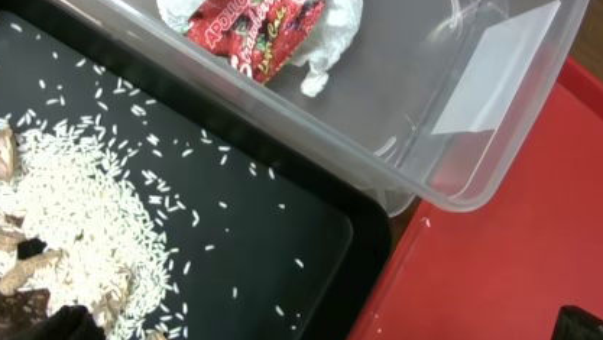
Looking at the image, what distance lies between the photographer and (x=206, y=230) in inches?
10.98

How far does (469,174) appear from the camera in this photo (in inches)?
8.59

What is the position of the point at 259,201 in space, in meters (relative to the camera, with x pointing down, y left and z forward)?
(0.019, 0.025, 0.287)

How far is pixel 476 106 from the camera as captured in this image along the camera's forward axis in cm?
25.4

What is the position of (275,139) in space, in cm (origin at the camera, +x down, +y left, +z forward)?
(-1.7, 1.4, 26.2)

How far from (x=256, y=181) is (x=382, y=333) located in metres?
0.126

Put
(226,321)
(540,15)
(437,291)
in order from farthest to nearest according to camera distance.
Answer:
(437,291)
(226,321)
(540,15)

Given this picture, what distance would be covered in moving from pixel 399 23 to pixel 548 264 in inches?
7.92

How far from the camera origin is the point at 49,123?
26.4 cm

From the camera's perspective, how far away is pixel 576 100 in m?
0.341

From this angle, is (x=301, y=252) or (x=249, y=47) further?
(x=301, y=252)

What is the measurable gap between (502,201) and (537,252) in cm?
4.6

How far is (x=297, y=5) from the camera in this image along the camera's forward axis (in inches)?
9.89

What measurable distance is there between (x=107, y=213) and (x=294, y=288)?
116mm

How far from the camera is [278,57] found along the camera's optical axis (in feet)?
0.860

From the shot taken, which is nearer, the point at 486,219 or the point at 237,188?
the point at 237,188

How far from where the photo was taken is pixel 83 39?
256mm

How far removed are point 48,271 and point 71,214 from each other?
0.031 metres

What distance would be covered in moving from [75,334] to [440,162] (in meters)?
0.208

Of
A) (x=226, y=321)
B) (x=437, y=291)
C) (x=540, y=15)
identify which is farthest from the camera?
(x=437, y=291)

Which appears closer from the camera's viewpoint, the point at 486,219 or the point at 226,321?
the point at 226,321

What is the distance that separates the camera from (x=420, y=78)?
0.312 metres

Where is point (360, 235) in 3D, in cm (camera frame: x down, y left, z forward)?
(4.0, -3.7, 29.1)
